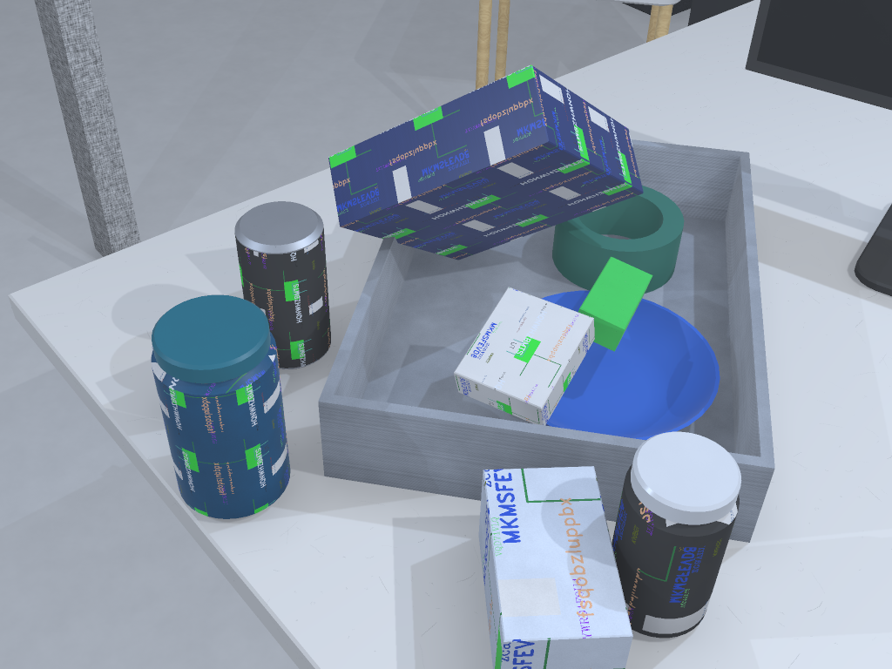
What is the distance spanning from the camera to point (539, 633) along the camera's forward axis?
564mm

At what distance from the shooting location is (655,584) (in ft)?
1.98

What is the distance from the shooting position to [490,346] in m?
0.74

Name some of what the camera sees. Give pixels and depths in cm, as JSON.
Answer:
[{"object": "box", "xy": [486, 168], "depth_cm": 72.6}]

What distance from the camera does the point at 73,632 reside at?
1464 millimetres

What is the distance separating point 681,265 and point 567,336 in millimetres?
248

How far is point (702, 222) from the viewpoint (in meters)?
0.99

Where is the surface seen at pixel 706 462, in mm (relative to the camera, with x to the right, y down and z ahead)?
(149, 73, 587)

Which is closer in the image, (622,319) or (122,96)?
(622,319)

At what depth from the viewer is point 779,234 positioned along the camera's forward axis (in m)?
0.98

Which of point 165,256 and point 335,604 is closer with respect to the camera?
point 335,604

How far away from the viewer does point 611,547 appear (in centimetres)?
61.0

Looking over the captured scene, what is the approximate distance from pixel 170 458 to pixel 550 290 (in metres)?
0.36

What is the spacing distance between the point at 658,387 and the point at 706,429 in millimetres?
52

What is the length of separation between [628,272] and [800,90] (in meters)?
0.53

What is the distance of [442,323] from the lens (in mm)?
866

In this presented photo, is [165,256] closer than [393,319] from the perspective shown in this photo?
No

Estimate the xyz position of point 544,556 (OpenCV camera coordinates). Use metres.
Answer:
(0.058, 0.131, 0.604)
